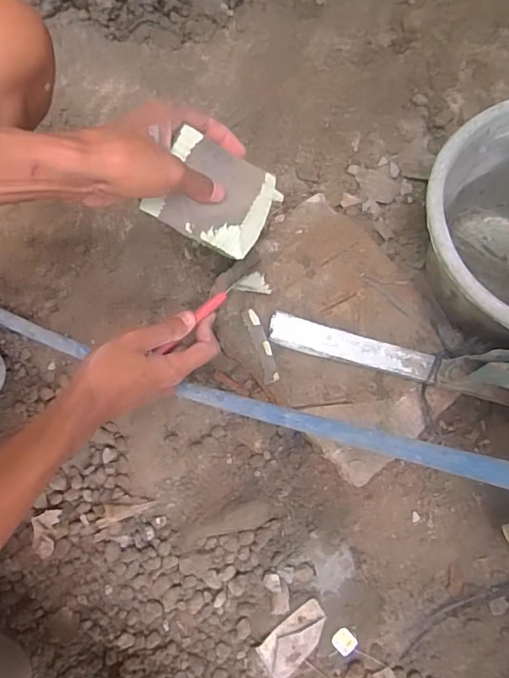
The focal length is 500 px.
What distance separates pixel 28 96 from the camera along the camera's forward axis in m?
0.414

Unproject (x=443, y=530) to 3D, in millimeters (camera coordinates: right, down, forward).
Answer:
(222, 225, 586)

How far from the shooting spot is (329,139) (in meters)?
0.660

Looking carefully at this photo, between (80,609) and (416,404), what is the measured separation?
44.1 cm

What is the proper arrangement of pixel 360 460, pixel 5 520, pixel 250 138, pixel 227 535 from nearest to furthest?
1. pixel 5 520
2. pixel 360 460
3. pixel 227 535
4. pixel 250 138

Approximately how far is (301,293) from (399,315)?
113mm

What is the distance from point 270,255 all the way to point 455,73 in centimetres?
40.4

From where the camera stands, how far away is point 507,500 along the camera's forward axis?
1.951 ft

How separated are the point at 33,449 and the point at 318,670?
0.424m

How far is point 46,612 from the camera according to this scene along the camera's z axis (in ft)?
1.854

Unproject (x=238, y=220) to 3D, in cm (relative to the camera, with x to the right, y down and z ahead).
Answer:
(-1.5, -11.0, 46.5)

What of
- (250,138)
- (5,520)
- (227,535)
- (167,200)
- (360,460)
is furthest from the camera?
(250,138)

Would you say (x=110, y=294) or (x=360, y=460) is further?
(x=110, y=294)

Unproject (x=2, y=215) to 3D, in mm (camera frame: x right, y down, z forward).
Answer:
(-312, -153, 619)

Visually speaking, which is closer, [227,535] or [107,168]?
[107,168]

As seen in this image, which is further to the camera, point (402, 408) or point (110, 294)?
point (110, 294)

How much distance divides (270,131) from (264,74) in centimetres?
9.6

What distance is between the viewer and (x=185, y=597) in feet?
1.877

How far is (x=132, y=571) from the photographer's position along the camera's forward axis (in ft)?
1.879

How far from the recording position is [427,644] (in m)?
0.588

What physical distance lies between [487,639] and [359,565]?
0.183m

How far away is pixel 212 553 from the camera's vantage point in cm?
58.1

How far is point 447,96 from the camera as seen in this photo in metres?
0.683
